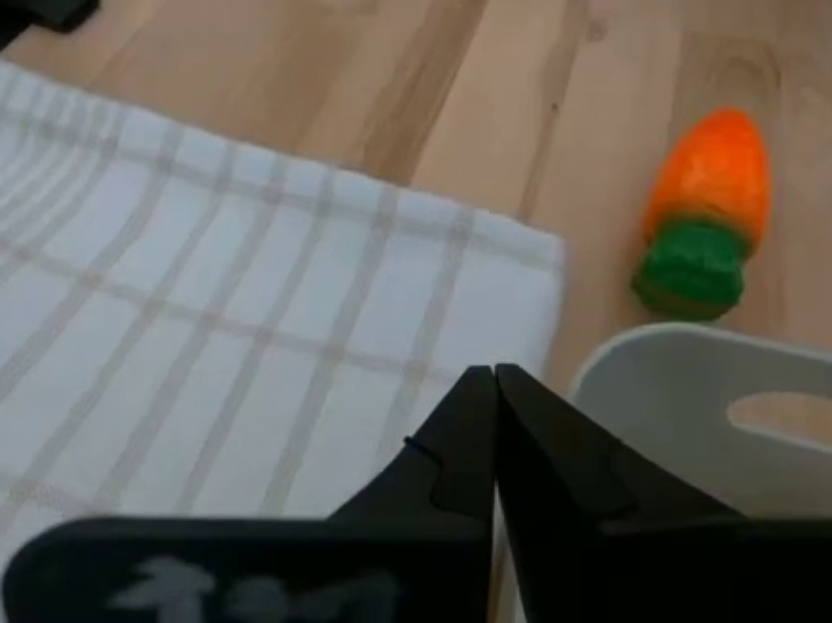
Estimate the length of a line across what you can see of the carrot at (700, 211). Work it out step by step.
True span ≈ 3.6 cm
Edges: (651, 195), (762, 232)
Span in pixels = √((762 − 651)² + (232 − 195)²) = 117 px
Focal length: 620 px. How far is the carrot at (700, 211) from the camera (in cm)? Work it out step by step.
Depth = focal length × true span ÷ span in pixels = 620 × 3.6 ÷ 117 = 19.1 cm
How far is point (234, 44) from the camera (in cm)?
26.1
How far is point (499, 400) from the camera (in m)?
0.089
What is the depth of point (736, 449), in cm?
14.3
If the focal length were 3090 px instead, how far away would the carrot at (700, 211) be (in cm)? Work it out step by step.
Depth = focal length × true span ÷ span in pixels = 3090 × 3.6 ÷ 117 = 95.1 cm
